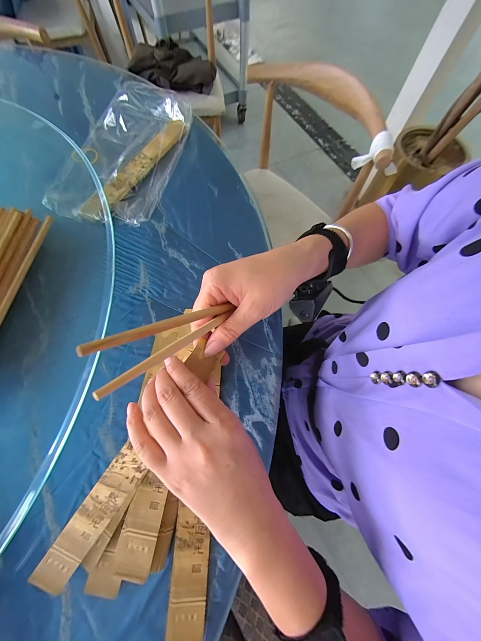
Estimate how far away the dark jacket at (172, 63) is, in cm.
100.6
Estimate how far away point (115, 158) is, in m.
0.38
